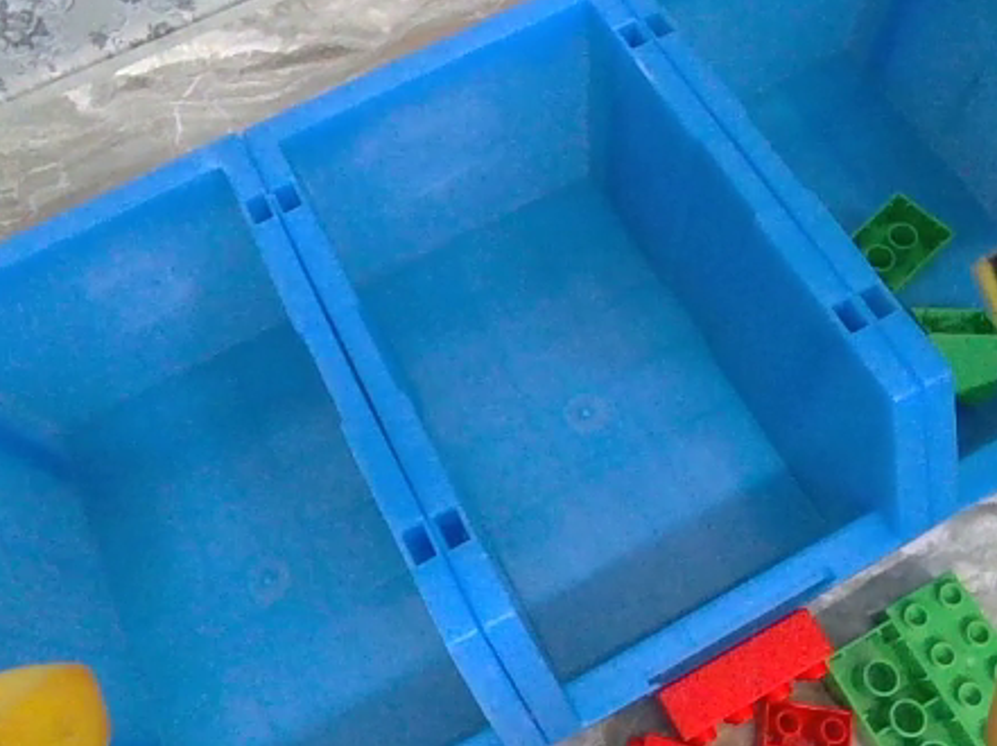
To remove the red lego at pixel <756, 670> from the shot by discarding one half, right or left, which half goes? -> right
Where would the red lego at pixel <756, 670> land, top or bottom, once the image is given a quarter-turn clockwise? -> bottom
